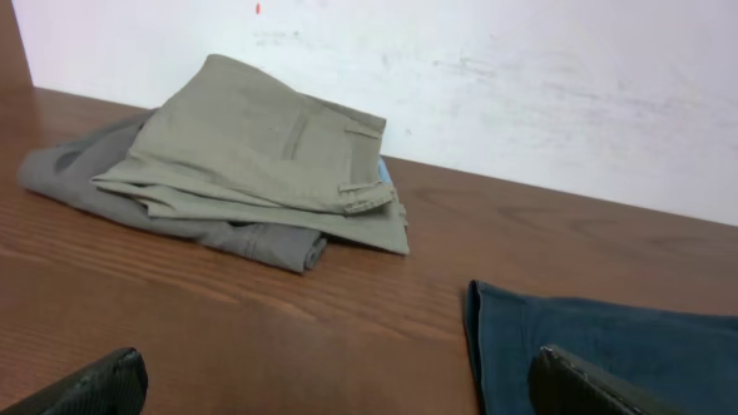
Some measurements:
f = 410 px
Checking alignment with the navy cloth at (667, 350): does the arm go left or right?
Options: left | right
right
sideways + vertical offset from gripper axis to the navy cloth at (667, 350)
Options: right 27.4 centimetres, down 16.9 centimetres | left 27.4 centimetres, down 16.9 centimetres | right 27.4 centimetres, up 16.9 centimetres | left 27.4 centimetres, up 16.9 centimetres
right 27.4 centimetres, down 16.9 centimetres
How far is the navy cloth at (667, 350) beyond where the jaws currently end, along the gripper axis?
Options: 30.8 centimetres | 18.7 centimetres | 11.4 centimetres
18.7 centimetres
